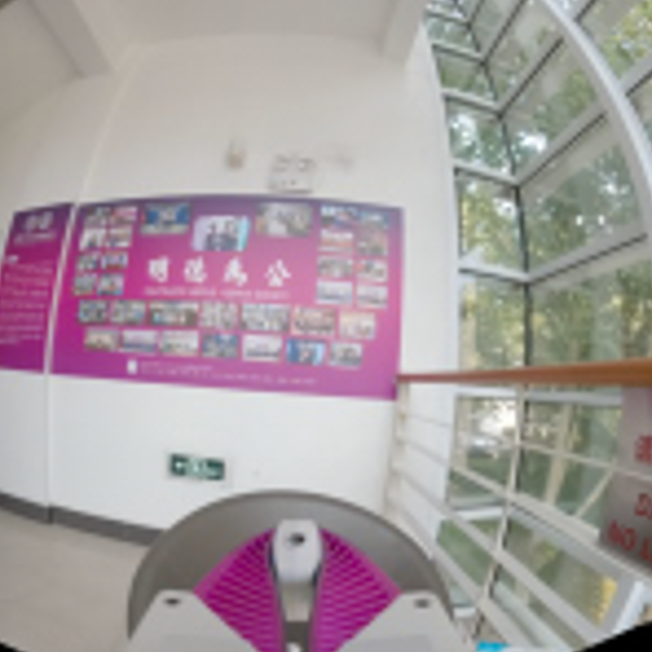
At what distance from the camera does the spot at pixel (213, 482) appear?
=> 2.04 meters.
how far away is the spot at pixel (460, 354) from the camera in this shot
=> 2.37 meters.
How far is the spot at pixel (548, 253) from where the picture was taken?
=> 2.21 meters.
